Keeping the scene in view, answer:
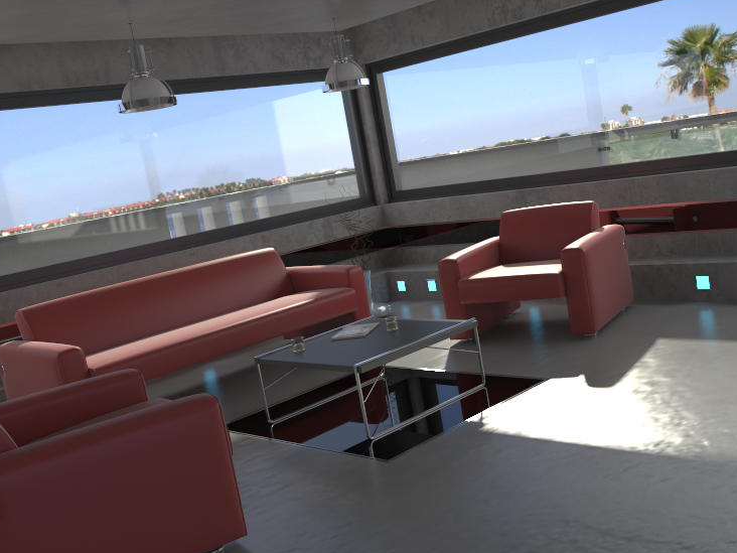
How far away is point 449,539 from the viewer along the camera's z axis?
139 inches

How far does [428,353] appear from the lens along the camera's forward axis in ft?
22.0

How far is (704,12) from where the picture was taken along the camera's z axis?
682cm

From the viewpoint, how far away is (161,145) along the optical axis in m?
8.09

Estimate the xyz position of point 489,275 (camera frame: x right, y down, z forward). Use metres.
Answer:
(0.89, -0.01, 6.51)

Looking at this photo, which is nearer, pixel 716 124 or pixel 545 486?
pixel 545 486

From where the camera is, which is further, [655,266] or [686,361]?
[655,266]

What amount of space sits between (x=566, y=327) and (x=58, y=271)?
13.4ft

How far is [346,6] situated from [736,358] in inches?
149

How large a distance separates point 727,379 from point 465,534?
2.09 metres

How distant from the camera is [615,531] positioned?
3.32m

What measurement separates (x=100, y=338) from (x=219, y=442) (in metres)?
3.12

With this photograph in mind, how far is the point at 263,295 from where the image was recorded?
7518 mm

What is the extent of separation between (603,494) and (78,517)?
6.85 ft

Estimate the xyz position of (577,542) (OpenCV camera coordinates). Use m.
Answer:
(0.78, 0.99, 3.29)

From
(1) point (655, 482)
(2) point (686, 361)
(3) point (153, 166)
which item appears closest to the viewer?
(1) point (655, 482)

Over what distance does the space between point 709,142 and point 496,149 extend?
217 centimetres

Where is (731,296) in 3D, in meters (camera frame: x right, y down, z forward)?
(2.72, 0.15, 6.56)

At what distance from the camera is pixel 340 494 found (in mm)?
4215

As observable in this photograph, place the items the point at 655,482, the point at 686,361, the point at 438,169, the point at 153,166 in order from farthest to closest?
1. the point at 438,169
2. the point at 153,166
3. the point at 686,361
4. the point at 655,482

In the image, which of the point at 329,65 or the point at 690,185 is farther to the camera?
the point at 329,65

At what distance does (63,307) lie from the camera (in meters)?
6.51

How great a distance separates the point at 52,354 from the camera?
5.67 meters
